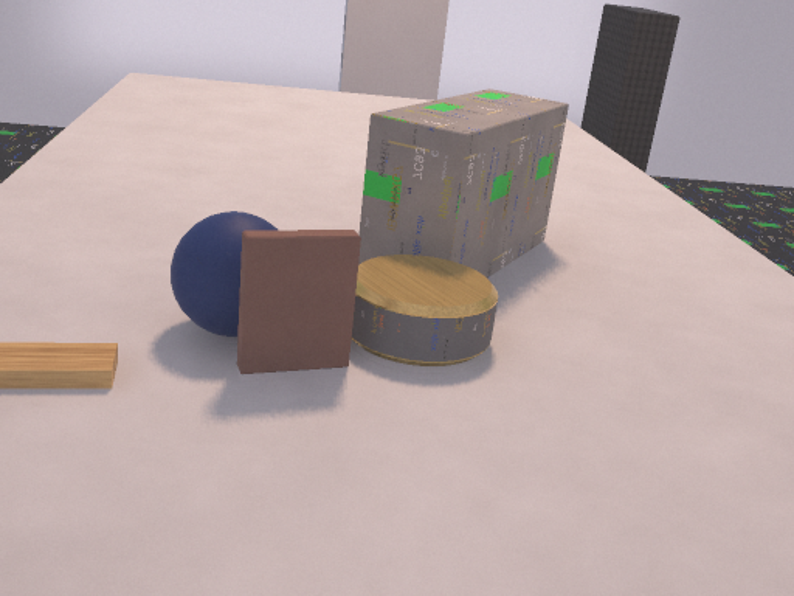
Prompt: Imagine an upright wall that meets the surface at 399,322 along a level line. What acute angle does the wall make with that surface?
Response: 0 deg

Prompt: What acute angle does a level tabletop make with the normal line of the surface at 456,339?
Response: 0 deg

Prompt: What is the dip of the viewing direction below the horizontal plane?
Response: 22 deg

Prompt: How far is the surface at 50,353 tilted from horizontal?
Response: 0 deg

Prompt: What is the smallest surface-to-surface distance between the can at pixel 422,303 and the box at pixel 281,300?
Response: 1.3 cm

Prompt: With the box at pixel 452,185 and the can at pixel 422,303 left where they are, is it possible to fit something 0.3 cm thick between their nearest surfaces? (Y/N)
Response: Y

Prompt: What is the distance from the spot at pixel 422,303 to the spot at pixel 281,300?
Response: 7.5 cm

